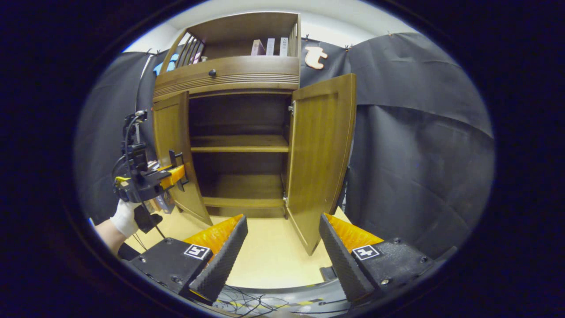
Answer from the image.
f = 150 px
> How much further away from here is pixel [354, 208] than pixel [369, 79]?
Roughly 31 cm farther from the camera.
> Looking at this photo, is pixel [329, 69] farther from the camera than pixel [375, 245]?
Yes.
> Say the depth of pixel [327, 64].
Its depth is about 99 cm.
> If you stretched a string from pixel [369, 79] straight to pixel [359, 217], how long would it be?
The distance is about 125 cm.
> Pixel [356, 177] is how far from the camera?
Pixel [356, 177] sits about 106 cm away.
